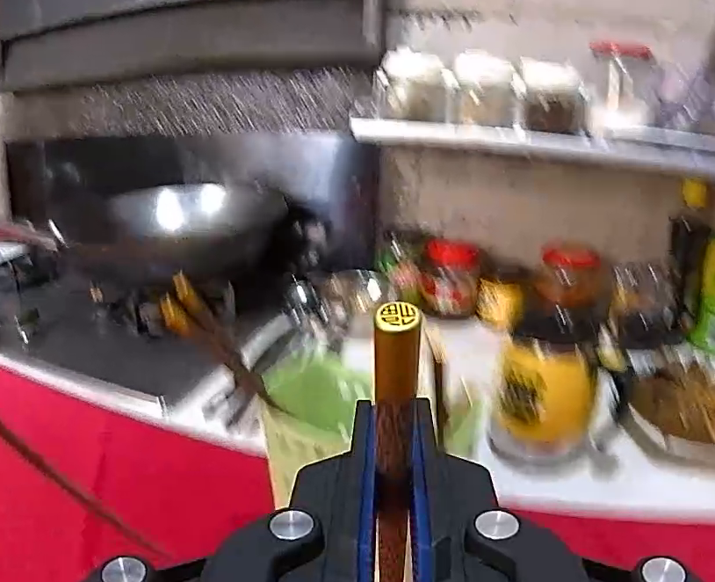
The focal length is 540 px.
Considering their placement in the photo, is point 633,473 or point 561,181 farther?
point 561,181

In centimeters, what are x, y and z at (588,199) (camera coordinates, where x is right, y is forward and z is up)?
(33.7, 73.2, 13.4)

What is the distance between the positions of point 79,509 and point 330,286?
0.477 m

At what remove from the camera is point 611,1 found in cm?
62.6

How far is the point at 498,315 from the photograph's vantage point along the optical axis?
2.543 feet

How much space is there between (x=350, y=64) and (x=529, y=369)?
53.8 centimetres

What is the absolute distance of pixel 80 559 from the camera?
13.79 inches

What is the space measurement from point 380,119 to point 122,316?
46.8 cm

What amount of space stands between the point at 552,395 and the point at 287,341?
0.387 meters

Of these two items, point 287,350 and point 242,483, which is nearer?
point 242,483

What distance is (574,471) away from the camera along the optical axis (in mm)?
471

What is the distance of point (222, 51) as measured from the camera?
80.0 cm

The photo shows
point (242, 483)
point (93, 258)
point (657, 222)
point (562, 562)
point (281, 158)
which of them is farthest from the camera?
point (281, 158)

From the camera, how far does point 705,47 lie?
52.6 cm

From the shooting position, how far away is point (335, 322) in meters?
0.747

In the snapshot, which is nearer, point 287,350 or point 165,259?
point 165,259

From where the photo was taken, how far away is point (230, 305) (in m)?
0.751

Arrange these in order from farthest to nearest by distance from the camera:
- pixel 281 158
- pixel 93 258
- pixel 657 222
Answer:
1. pixel 281 158
2. pixel 657 222
3. pixel 93 258

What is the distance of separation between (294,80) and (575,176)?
458mm

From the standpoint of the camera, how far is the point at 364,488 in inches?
3.59

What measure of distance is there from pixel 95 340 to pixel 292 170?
1.346ft

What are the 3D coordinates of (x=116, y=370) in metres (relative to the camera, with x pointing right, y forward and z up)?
(-0.298, 0.617, -0.098)

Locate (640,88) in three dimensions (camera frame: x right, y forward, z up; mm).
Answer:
(355, 582, 256)
